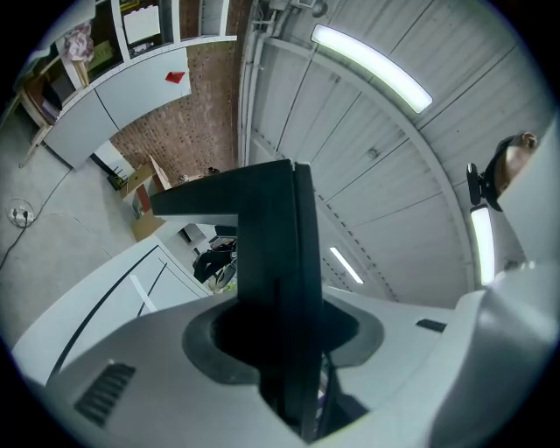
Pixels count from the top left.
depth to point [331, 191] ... 233 cm
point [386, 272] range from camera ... 233 cm
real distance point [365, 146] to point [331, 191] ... 103 cm
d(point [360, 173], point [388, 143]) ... 59 cm
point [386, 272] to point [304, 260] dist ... 336 cm
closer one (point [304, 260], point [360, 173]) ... Point [304, 260]
